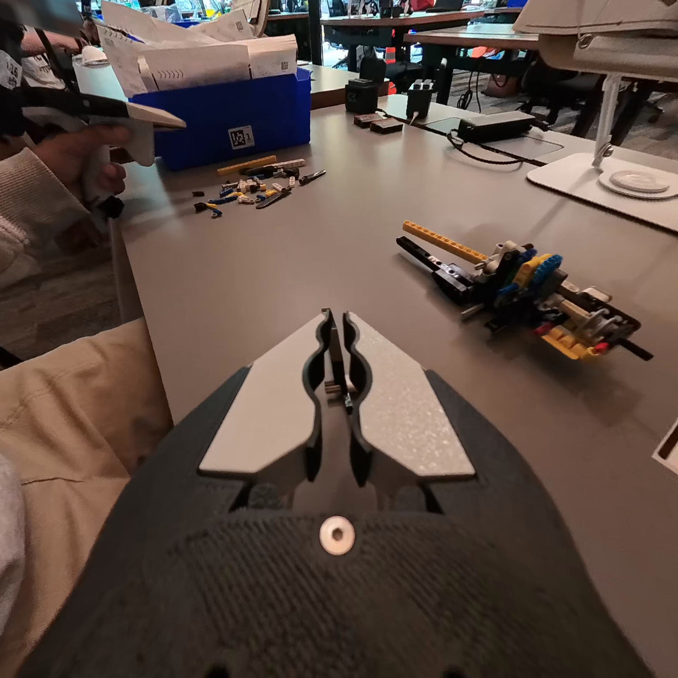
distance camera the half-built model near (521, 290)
It's 0.221 m away.
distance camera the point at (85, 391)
It's 0.251 m away.
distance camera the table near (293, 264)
It's 0.301 m away.
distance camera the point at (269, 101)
It's 0.474 m away.
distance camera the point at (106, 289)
It's 1.381 m away.
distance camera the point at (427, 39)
It's 1.679 m away.
